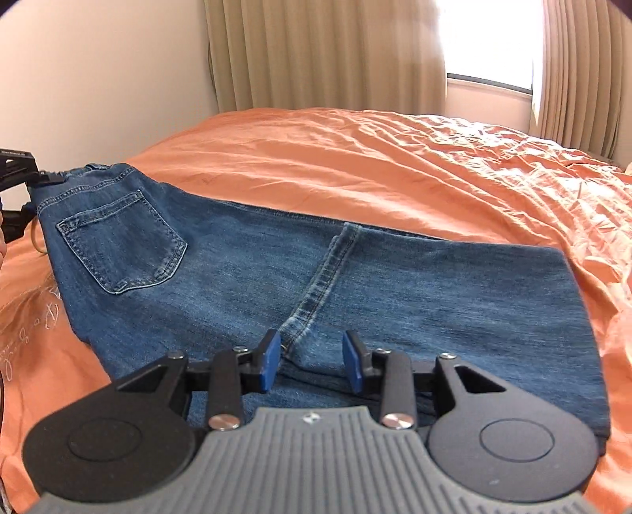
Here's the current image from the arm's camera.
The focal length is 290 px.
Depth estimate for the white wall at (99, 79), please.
873 mm
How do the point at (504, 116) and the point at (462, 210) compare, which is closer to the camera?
the point at (462, 210)
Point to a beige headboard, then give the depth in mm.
There isn't a beige headboard in this view.
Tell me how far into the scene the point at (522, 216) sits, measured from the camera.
336 mm
